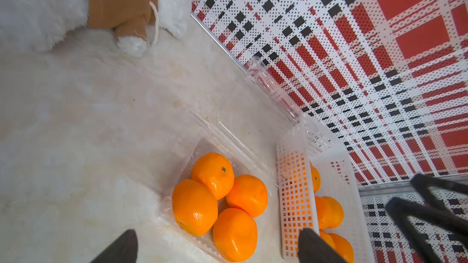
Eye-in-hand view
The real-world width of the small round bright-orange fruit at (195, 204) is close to 7.1 cm.
